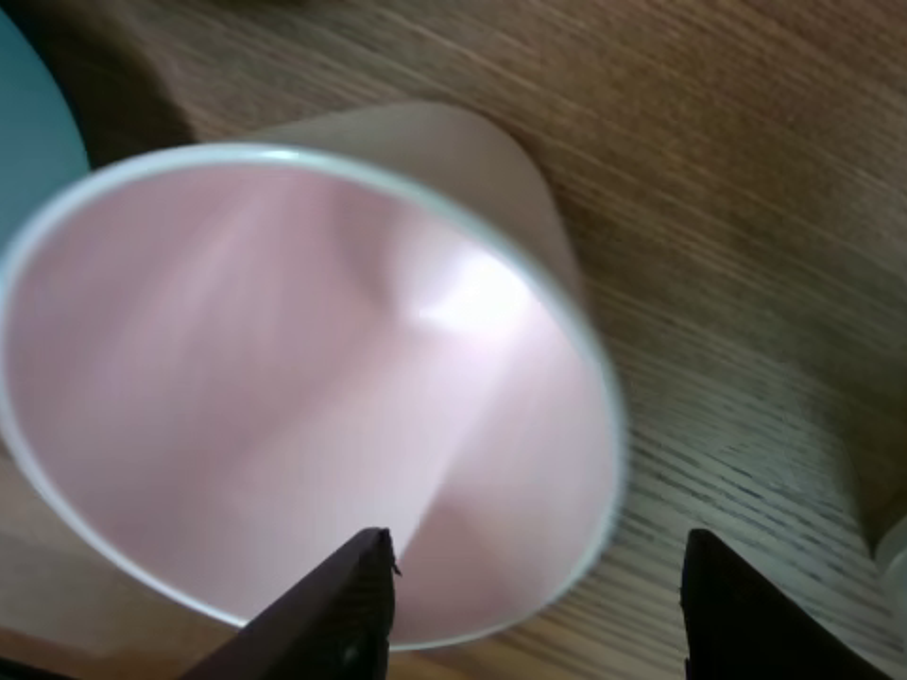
Prompt: If this photo were rotated 180 degrees, would the light blue bowl at (14,152) end up left of centre?
Response: no

Prompt: If the image were rotated by four quarter turns, would the pink cup at (303,369) sit on the right or left?
Response: left

